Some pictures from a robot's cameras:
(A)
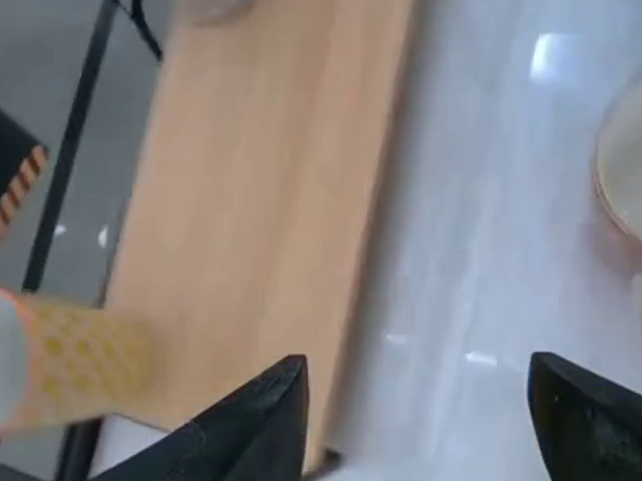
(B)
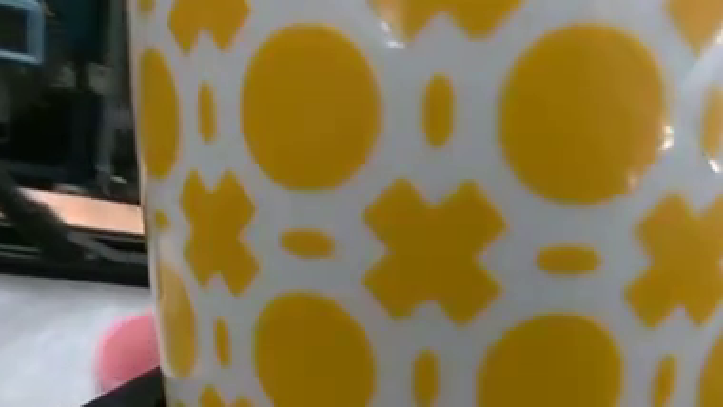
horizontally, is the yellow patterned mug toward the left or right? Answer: right
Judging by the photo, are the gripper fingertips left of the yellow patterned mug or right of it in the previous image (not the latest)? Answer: right
